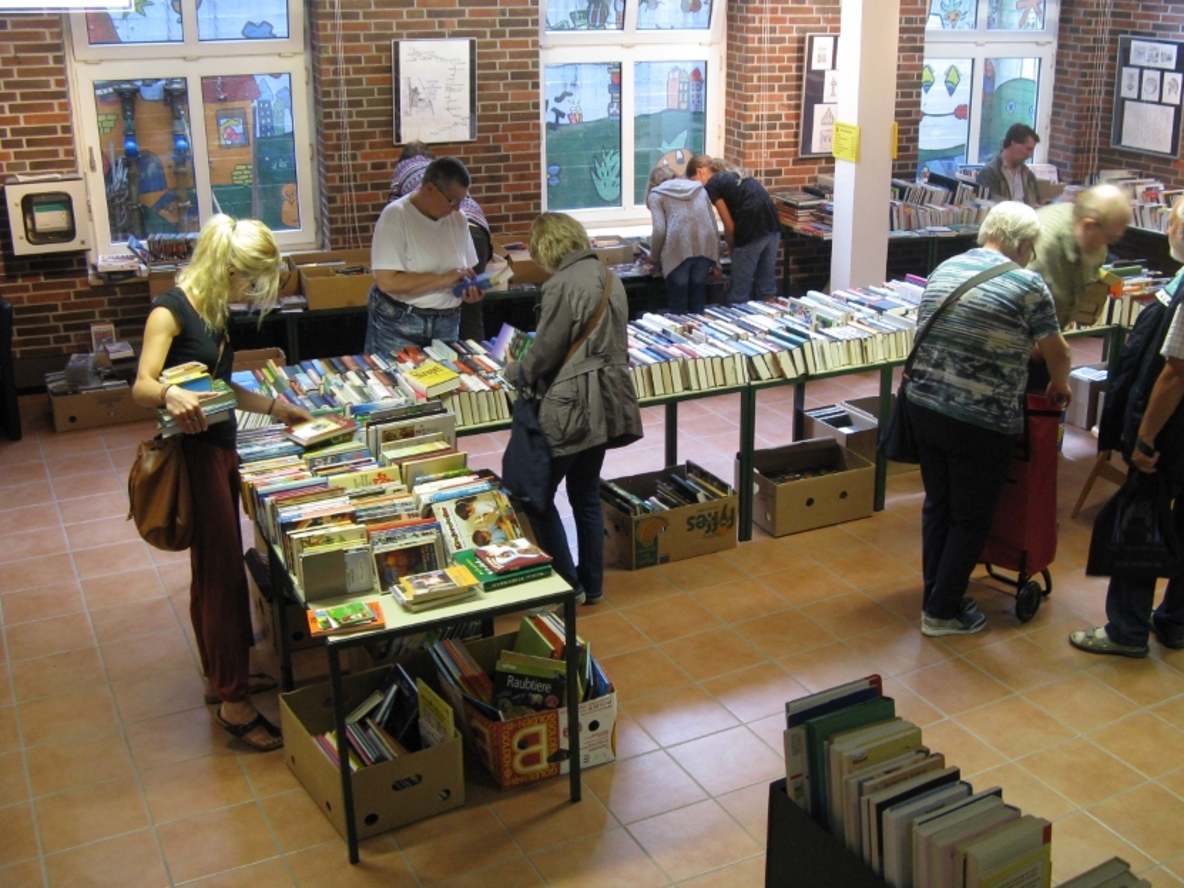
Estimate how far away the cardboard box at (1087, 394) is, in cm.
760.9
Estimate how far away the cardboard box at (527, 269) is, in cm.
871.1
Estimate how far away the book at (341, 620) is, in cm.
378.9
